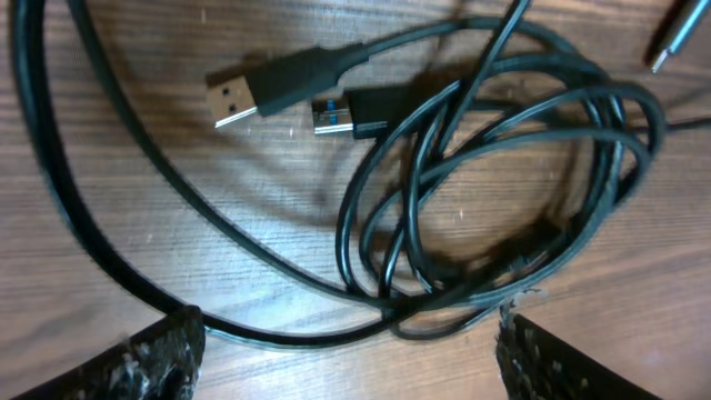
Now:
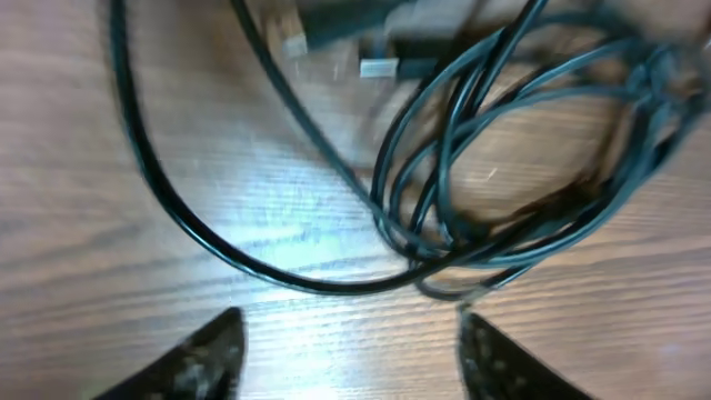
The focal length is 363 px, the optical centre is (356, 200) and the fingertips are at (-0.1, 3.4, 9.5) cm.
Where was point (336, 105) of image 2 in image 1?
[293, 164]
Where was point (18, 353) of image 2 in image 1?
out of view
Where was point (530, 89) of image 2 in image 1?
[494, 134]
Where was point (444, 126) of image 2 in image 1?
[409, 174]
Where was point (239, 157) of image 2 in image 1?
[195, 225]
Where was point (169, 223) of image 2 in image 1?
[123, 302]
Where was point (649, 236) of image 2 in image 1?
[620, 253]
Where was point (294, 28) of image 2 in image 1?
[244, 98]
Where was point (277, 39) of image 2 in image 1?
[226, 108]
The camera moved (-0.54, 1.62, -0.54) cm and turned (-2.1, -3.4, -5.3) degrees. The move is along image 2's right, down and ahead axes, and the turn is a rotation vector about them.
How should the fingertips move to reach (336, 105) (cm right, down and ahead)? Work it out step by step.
In image 1: (293, 164)
Lens distortion: small
With the camera's turn undone = (293, 164) rotated by (2.1, 3.4, 5.3) degrees = (319, 146)
Parallax in y = 146 - 105 = 41 px
Pixels from centre = 146 - 200 = -54 px
Depth = (focal length * move down - pixels from centre * move ahead) / parallax = (363 * 1.62 - (-54) * (-0.54)) / 41 = (588.06 - 29.16) / 41 = 558.9 / 41 = 13.6 cm
Right of the camera = (x - centre x) * depth / focal length = (336 - 356) * 13.6 / 363 = -0.7 cm
Down from the camera = (y - centre y) * depth / focal length = (105 - 200) * 13.6 / 363 = -3.6 cm
From the fingertips = (right, down, depth) - fingertips = (-0.7, -3.6, 13.6) - (-0.1, 3.4, 9.5) = (-0.6, -7.0, 4.1) cm
Between the fingers? no
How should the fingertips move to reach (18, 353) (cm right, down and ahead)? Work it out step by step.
In image 1: out of view, so can't triangulate
Depth ≈ 17.7 cm
Right of the camera ≈ -16.7 cm
Down from the camera ≈ 7.6 cm
From the fingertips = (right, down, depth) - fingertips = (-16.7, 7.6, 17.7) - (-0.1, 3.4, 9.5) = (-16.6, 4.2, 8.2) cm
Between the fingers? no
